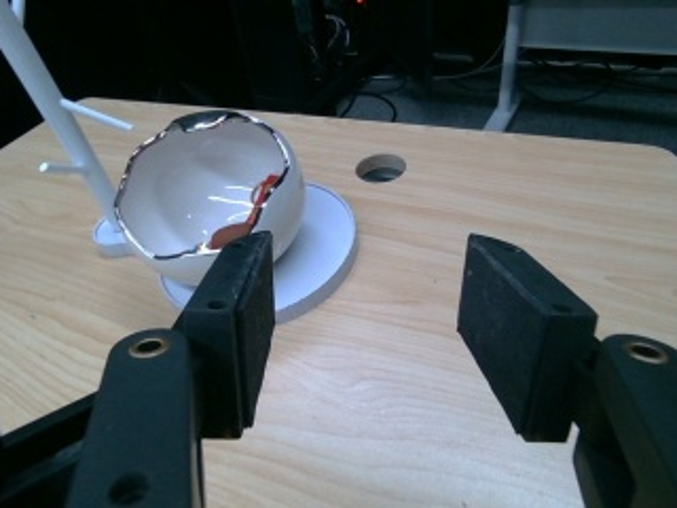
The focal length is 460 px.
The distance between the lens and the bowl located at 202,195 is 388 millimetres.
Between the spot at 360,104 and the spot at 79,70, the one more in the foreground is the spot at 79,70.
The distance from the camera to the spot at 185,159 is 378 millimetres.
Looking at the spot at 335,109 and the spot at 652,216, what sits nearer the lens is the spot at 652,216.
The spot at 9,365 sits 350 millimetres from the camera.
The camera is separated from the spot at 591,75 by 1792 millimetres.
